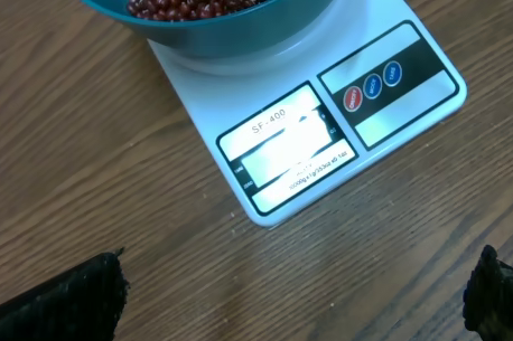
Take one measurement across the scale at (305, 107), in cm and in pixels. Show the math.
Physical size ~ 15.0 cm
Edge pixels: (204, 139), (413, 13)
Apparent size = sqrt((413 - 204)**2 + (139 - 13)**2) = 244 px
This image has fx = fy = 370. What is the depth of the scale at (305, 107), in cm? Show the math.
Depth = focal length * physical size / apparent size = 370 * 15.0 / 244 = 22.7 cm
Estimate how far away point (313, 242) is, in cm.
21.7
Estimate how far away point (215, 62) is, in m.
0.23
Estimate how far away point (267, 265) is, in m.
0.22
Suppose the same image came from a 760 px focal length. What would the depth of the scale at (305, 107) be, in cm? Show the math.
Depth = focal length * physical size / apparent size = 760 * 15.0 / 244 = 46.7 cm
